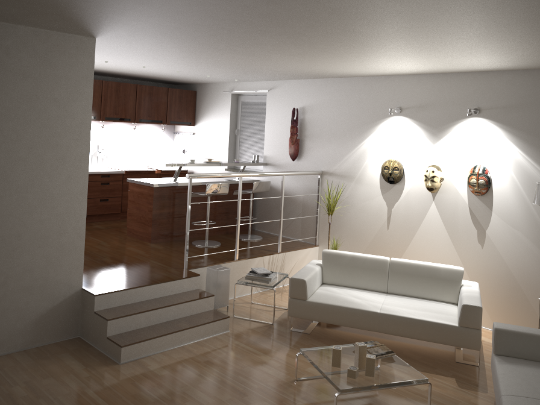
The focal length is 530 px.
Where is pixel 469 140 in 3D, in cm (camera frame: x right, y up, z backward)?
(224, 70, -594)

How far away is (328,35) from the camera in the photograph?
407cm

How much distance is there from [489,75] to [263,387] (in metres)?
3.98

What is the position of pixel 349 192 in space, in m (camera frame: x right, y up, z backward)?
(1.06, 0.14, -7.15)

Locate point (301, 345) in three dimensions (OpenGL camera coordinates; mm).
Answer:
(297, -1337, -5250)

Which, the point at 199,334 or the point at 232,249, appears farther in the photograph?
the point at 232,249

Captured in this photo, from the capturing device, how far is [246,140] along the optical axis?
28.5 ft

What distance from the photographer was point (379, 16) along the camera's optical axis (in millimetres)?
3340

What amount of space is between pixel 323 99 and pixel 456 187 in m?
2.24

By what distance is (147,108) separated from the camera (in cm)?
866

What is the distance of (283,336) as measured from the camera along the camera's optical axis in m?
5.44

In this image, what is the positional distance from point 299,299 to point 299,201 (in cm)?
257

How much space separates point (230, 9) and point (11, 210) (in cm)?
262

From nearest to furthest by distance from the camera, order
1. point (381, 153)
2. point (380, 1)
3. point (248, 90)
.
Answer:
1. point (380, 1)
2. point (381, 153)
3. point (248, 90)

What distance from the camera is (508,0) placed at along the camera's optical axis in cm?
281

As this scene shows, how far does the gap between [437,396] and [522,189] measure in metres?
2.42

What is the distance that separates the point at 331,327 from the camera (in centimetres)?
576

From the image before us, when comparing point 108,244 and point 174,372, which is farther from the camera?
point 108,244

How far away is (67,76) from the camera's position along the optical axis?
4634 mm

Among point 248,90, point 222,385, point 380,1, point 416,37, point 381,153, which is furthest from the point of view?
point 248,90

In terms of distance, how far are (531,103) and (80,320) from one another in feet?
16.3

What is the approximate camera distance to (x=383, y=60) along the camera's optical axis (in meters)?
5.30

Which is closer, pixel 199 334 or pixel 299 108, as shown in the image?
pixel 199 334
